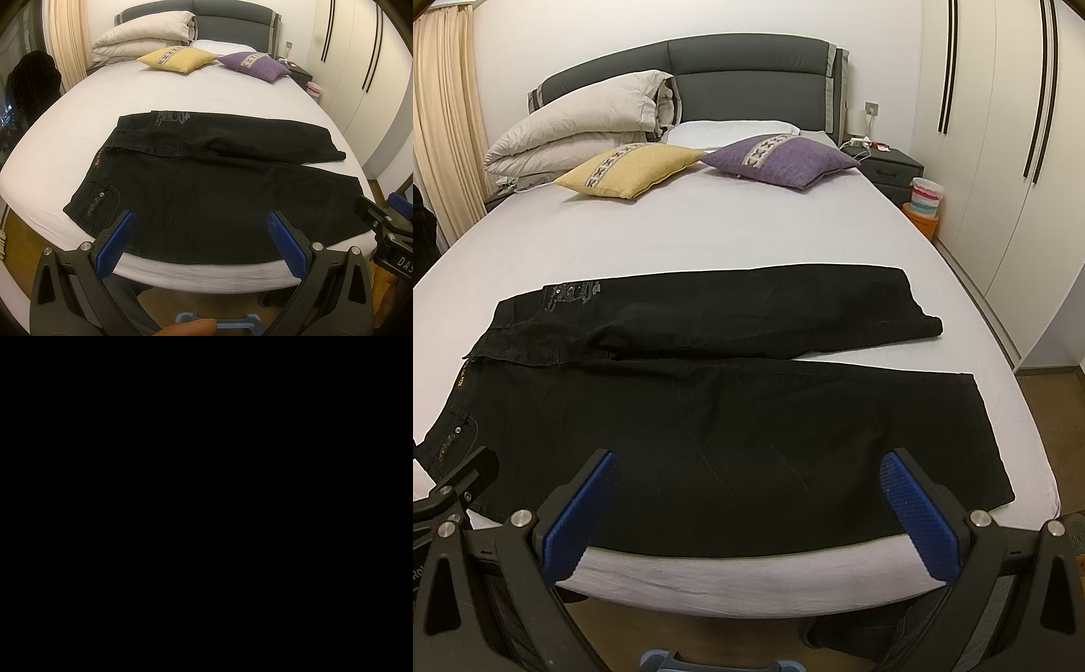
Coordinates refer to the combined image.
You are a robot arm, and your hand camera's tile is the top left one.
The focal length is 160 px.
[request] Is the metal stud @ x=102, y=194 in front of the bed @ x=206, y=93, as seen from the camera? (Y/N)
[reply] Y
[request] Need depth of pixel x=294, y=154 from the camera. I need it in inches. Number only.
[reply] 15
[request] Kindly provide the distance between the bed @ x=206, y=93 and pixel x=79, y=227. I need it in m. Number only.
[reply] 0.69
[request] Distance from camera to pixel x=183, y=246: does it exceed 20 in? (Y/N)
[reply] N
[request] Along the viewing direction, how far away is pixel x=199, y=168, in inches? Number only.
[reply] 14
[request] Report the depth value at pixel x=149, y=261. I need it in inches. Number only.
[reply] 9
